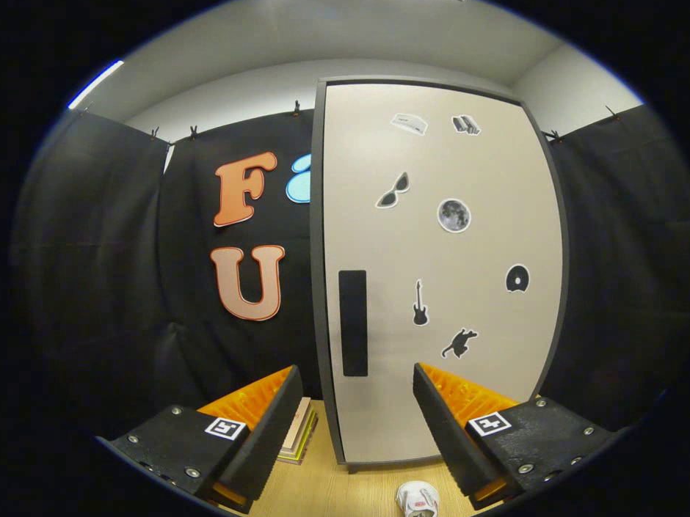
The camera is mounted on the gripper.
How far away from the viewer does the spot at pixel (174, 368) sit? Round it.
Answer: It's about 75 cm away.
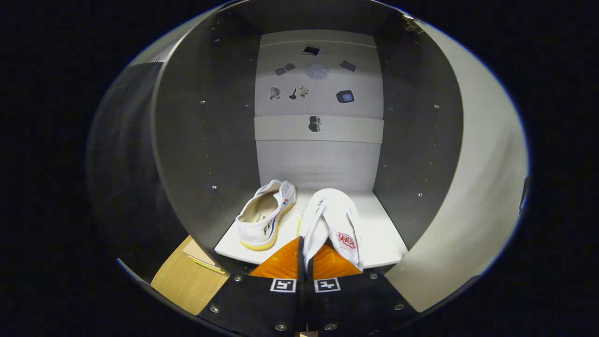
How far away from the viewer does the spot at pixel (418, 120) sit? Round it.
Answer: It's about 19 cm away.
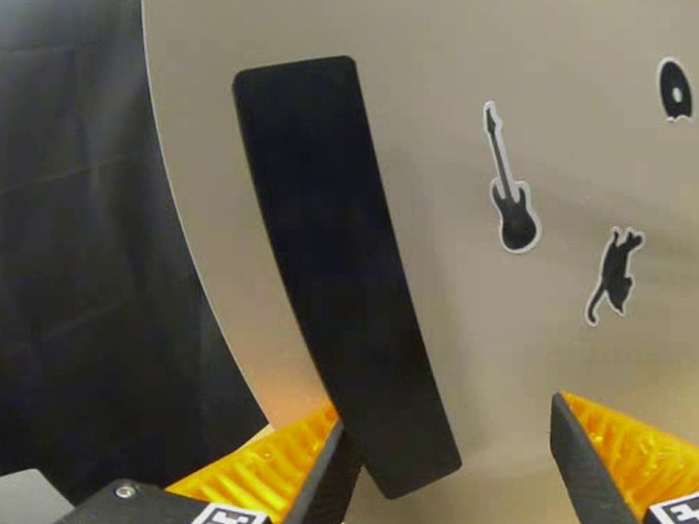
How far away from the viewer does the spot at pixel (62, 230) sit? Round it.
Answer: It's about 94 cm away.
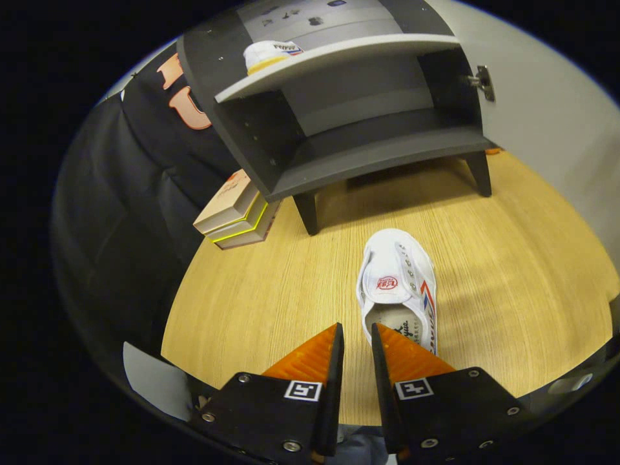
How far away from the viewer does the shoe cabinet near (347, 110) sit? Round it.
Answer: It's about 44 cm away.
